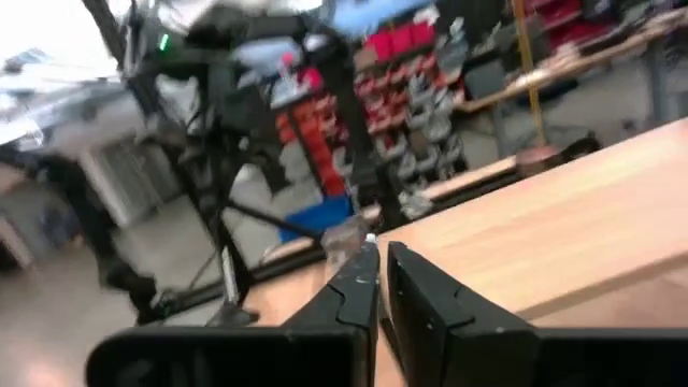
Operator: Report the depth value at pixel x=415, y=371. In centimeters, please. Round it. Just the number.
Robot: 8
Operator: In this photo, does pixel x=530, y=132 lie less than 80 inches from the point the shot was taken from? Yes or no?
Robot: No
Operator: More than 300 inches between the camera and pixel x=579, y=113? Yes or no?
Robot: No
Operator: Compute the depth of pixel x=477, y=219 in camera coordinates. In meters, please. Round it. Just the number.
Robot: 0.38
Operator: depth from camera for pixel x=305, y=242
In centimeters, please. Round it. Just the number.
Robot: 91
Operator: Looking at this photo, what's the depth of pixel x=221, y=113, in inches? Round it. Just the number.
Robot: 17
